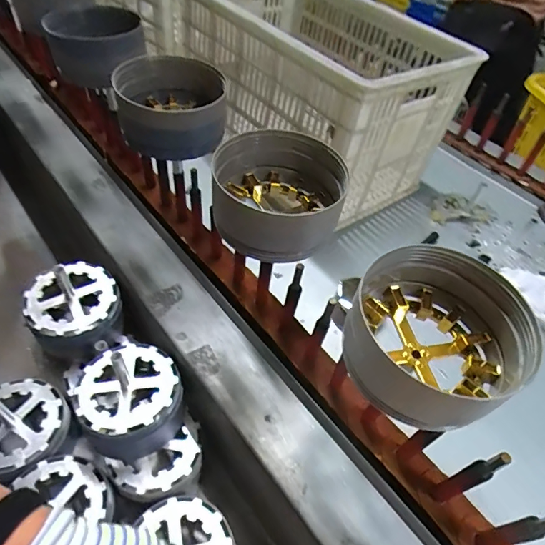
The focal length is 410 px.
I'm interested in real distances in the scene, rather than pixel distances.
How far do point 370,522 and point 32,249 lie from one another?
47.03 inches

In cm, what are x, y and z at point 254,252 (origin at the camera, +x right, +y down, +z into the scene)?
(-1.8, -2.0, 41.3)

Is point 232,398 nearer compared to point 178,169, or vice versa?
point 232,398

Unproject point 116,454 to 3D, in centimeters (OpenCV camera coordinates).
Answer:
(-20.0, 23.4, 53.3)

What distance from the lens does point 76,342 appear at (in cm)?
61.6

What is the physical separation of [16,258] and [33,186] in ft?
0.75

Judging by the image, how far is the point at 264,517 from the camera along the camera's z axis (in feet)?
1.87

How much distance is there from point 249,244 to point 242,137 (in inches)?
4.65

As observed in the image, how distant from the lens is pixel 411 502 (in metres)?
0.44

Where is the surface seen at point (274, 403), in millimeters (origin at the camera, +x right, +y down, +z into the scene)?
(2, 162, 512)

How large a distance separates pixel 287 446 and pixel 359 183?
0.42 metres

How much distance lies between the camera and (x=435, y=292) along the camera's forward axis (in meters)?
0.39

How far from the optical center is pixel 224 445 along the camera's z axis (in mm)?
603

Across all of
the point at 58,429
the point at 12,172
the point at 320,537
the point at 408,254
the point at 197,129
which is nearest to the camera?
the point at 408,254

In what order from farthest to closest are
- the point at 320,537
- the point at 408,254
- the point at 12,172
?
the point at 12,172
the point at 320,537
the point at 408,254

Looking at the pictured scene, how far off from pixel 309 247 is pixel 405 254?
0.340ft

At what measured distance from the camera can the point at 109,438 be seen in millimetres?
499

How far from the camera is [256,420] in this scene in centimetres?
49.7

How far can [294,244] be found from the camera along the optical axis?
40.6 cm

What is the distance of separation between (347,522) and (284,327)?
227 millimetres

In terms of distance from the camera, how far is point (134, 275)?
0.62 metres

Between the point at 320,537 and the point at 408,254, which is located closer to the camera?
the point at 408,254
